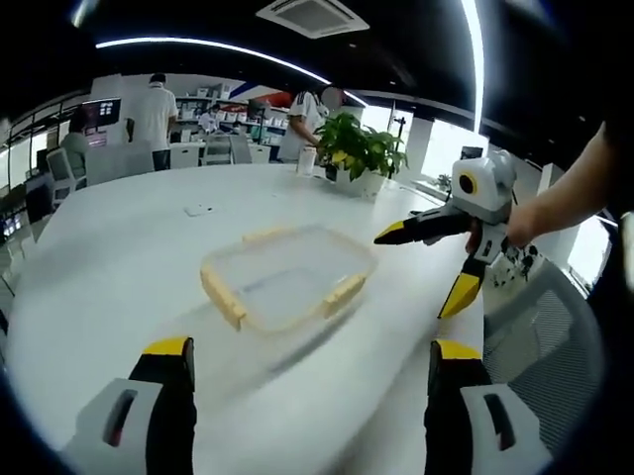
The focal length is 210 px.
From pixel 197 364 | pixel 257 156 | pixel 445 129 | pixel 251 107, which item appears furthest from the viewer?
pixel 445 129

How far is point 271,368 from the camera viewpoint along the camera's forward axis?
0.17 metres

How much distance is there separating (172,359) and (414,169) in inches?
242.79

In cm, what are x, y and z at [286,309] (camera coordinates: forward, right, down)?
(23.8, -3.2, 7.6)

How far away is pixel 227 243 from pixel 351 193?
603 mm

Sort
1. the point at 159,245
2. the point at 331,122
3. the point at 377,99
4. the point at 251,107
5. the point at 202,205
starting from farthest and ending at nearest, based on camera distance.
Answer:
the point at 377,99 > the point at 251,107 > the point at 331,122 > the point at 202,205 > the point at 159,245

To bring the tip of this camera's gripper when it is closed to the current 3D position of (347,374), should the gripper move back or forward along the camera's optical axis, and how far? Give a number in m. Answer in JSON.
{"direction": "forward", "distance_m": 0.050}

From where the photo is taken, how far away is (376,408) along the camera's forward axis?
0.14m

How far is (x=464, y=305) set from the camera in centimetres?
14.8

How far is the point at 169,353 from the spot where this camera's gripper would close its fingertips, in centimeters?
8.4

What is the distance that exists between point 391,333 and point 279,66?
6327 mm

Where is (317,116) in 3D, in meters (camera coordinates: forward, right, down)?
(1.438, 0.029, -1.019)

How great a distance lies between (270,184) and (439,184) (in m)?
4.27

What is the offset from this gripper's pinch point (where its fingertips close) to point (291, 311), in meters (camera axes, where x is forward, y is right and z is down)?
(0.112, -0.023, 0.027)

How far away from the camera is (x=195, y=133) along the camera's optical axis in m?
4.46

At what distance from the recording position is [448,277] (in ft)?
1.26

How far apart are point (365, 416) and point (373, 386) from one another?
3.5cm

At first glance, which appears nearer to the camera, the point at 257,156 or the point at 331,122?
the point at 331,122

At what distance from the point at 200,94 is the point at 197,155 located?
3726 millimetres

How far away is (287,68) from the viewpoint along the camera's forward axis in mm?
4195

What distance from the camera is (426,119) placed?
14.868ft

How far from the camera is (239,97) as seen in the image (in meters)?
4.71

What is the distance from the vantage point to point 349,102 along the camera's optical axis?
5574 mm

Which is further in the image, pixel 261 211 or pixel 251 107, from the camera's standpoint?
pixel 251 107

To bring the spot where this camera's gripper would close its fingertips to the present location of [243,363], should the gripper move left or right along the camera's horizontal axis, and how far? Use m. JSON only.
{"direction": "left", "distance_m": 0.062}

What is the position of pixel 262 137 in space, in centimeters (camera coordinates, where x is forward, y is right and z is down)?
(393.2, -109.5, -228.4)

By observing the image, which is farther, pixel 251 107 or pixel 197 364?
pixel 251 107
